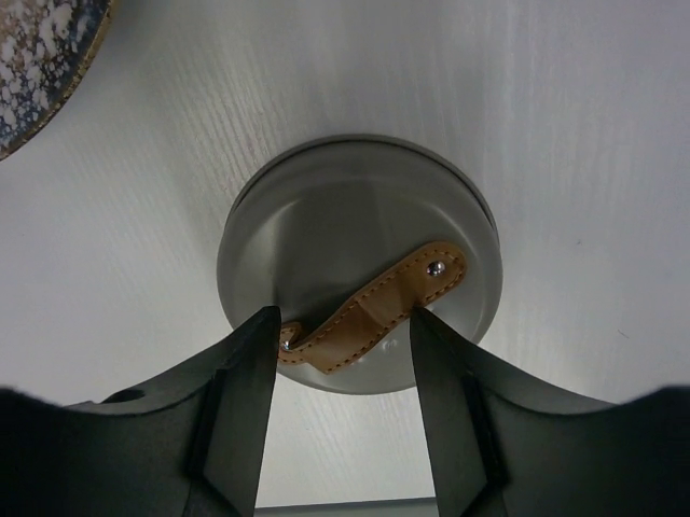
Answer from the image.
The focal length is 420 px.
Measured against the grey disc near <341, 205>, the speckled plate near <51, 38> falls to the left in the image.
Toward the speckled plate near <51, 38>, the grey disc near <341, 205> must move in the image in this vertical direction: up.
